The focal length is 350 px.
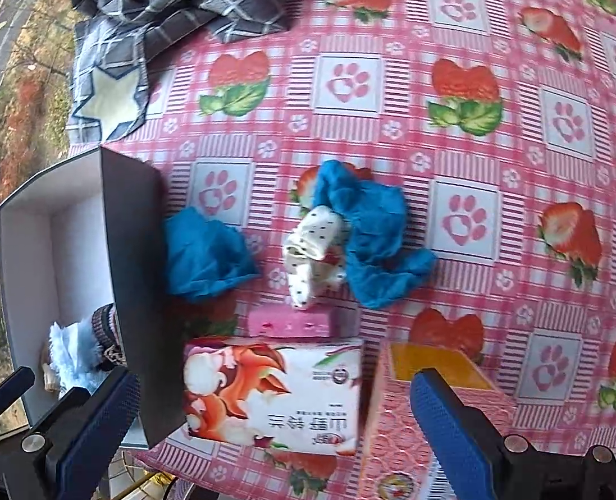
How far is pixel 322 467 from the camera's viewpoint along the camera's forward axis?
30.1 centimetres

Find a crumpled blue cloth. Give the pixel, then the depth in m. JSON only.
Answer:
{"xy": [203, 257], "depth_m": 0.292}

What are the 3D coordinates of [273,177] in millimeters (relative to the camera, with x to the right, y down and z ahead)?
(-33, -72, 334)

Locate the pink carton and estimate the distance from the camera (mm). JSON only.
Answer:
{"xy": [388, 429], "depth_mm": 159}

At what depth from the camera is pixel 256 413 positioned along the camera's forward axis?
0.845 ft

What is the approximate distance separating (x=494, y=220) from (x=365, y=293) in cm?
14.6

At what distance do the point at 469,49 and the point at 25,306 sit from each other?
1.964ft

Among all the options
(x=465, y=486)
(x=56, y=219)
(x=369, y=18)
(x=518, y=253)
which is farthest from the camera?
(x=56, y=219)

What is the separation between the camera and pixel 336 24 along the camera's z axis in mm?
329

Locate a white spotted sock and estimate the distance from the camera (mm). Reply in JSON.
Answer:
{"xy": [315, 249], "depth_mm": 268}

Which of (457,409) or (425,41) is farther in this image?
(425,41)

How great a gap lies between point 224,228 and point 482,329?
261 millimetres

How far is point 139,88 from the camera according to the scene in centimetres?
36.0

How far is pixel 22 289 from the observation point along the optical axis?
1.057 ft

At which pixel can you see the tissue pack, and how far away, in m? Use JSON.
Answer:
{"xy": [270, 389], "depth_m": 0.258}

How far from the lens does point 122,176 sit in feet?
0.962

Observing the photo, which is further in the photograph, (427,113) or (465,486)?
(427,113)

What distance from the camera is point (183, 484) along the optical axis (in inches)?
25.05

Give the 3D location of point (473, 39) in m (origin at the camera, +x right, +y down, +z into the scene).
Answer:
(0.185, -0.232, 0.297)

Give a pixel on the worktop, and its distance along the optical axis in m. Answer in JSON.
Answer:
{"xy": [467, 74], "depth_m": 0.299}

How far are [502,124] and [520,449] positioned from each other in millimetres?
319

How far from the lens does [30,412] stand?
0.921ft
